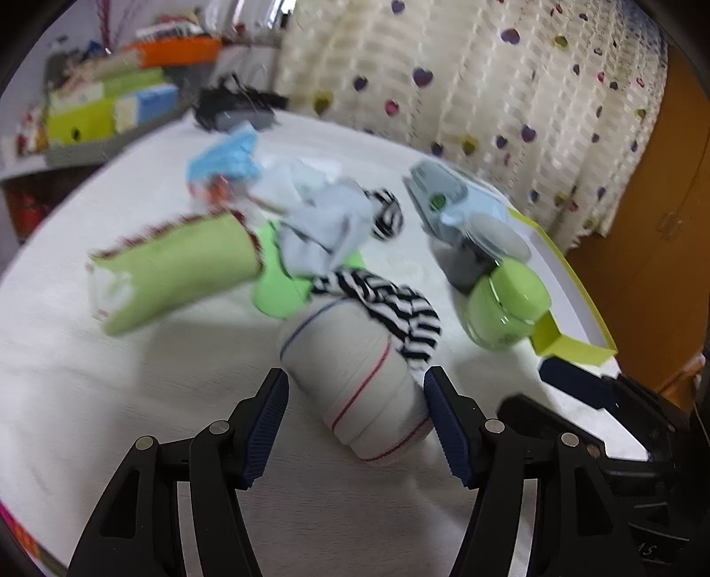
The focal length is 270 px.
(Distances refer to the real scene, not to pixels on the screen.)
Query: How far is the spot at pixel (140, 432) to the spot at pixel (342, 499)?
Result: 102 mm.
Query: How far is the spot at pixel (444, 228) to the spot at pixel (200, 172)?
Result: 251 mm.
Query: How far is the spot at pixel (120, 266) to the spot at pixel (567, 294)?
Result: 495 mm.
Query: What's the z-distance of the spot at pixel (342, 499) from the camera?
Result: 103 mm.
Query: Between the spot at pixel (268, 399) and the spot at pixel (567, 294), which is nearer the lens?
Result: The spot at pixel (268, 399).
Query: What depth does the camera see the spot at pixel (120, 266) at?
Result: 112 mm.
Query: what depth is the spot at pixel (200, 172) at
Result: 205 mm.
